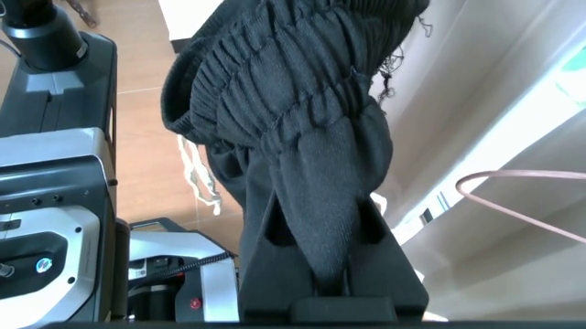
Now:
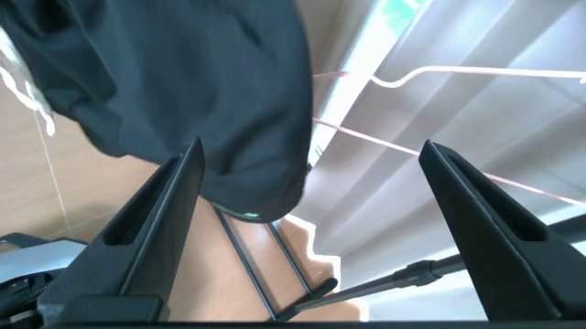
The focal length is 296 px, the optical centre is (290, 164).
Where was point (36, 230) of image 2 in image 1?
[176, 217]
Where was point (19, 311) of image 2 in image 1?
[158, 283]
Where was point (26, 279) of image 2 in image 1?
[166, 258]
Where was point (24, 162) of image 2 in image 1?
[177, 159]
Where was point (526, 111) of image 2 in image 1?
out of view
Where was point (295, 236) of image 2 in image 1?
hidden
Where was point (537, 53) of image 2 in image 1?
out of view
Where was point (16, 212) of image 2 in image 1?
[165, 199]
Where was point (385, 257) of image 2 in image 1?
out of view
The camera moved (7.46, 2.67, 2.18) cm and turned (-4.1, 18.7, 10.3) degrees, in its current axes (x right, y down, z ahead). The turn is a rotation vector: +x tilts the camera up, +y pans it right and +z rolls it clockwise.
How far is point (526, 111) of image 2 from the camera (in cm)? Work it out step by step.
Match in image 1: out of view, so can't triangulate
Estimated depth ~ 40.2 cm
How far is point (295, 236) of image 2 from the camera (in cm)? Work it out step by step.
Match in image 1: hidden, so can't triangulate
Estimated depth ~ 120.6 cm
